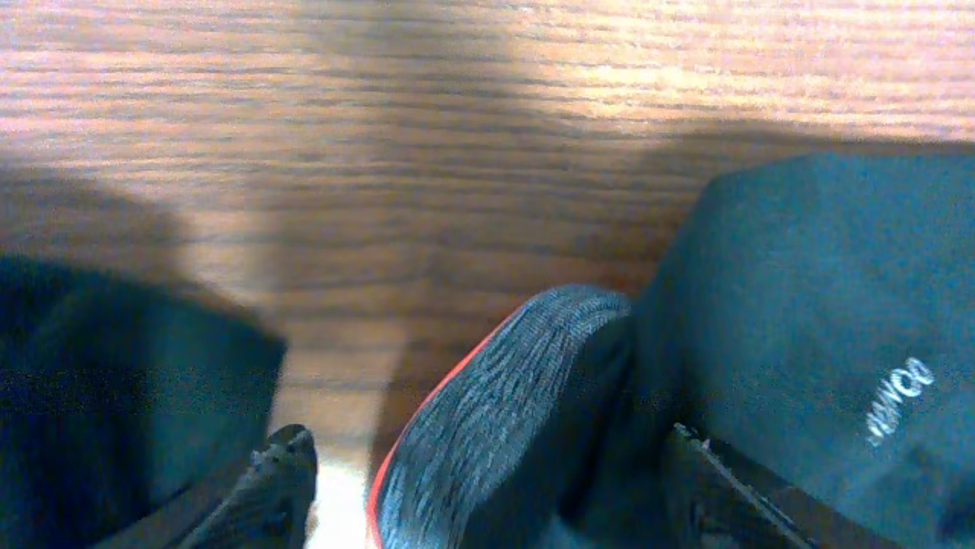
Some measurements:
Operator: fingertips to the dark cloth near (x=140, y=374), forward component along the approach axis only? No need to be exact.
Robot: approximately 0.03 m
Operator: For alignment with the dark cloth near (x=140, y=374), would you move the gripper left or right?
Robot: left
